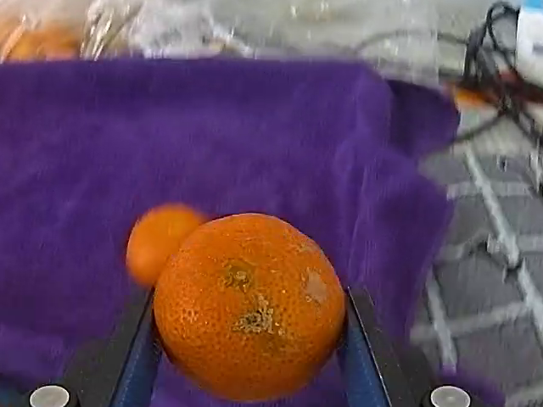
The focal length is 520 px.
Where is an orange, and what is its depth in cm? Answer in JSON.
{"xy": [250, 295], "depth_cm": 9.8}
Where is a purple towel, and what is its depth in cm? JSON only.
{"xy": [38, 165], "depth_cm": 30.4}
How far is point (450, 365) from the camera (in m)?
0.19
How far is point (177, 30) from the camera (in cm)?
34.9
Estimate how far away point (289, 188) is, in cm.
27.3
